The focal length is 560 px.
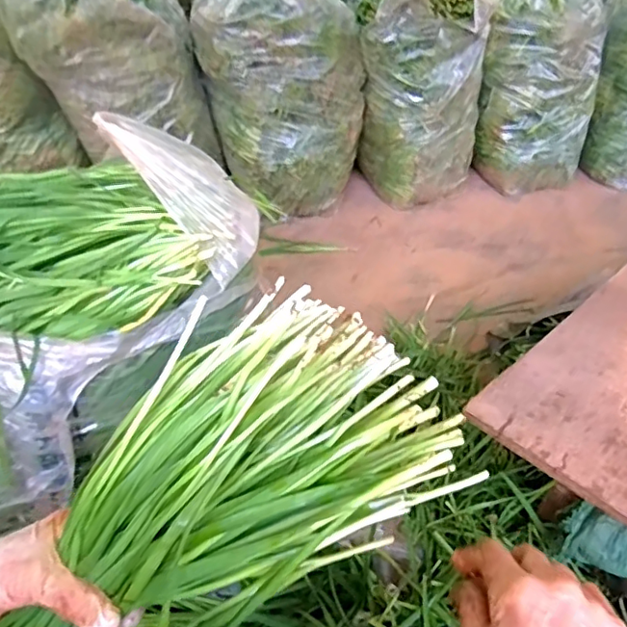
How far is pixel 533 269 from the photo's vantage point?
1304 millimetres

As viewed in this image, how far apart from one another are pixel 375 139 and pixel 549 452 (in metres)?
1.124

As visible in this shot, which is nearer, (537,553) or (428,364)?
(537,553)

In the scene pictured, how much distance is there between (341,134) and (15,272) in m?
0.988

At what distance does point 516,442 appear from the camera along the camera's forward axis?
19.83 inches

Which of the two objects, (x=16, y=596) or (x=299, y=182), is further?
(x=299, y=182)

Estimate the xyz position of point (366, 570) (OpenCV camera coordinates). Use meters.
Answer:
(0.063, 0.303, 0.629)

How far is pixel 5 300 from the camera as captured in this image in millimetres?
569

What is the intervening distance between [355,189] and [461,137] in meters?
0.306

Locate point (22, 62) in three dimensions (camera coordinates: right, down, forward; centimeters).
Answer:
(-57.2, -49.6, 129.8)

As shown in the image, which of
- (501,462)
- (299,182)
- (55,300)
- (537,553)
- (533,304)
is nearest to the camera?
(537,553)

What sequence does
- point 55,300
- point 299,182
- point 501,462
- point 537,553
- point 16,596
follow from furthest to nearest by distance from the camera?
point 299,182, point 501,462, point 55,300, point 16,596, point 537,553

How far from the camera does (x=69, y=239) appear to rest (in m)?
0.613

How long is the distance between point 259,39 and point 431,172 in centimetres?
49.0

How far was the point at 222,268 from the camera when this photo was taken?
588 mm

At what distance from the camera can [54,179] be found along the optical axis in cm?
74.1

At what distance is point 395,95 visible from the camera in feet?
4.459

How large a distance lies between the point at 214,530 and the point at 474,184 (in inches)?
57.26

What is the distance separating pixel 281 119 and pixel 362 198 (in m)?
0.305

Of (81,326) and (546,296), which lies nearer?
(81,326)

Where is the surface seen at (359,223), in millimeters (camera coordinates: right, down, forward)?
(128, -225, 1478)

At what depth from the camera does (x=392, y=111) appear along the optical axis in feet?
4.558

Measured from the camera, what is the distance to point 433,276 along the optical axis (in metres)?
1.293
